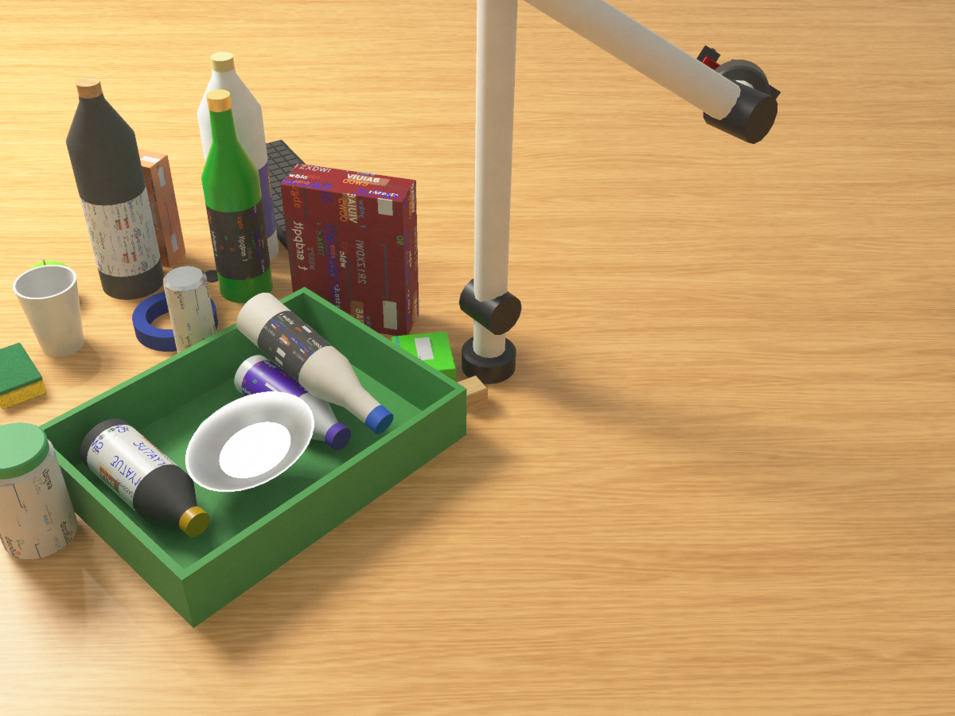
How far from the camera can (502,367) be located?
1.358 meters

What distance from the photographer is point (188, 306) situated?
1.319 metres

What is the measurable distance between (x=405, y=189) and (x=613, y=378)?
1.197ft

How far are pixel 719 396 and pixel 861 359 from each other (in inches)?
8.74

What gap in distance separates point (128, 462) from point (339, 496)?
0.235 meters

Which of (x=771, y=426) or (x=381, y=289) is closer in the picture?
(x=771, y=426)

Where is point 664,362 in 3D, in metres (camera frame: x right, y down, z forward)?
(0.252, 0.006, 1.416)

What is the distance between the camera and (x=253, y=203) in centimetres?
142.3

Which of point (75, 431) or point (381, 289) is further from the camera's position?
point (381, 289)

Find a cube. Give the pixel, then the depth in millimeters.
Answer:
(475, 394), 1315 millimeters

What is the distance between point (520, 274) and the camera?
1.573 metres

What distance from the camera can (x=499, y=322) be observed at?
4.316 ft

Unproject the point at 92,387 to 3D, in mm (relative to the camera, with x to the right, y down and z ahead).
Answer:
(-495, 37, 1358)

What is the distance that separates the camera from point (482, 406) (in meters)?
1.335

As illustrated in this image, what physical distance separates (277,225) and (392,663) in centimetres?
82.1

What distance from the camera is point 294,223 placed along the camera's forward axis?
1376 millimetres

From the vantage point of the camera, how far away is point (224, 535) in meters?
1.162

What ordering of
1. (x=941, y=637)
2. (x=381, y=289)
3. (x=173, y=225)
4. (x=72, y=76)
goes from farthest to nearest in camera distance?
(x=72, y=76)
(x=173, y=225)
(x=381, y=289)
(x=941, y=637)
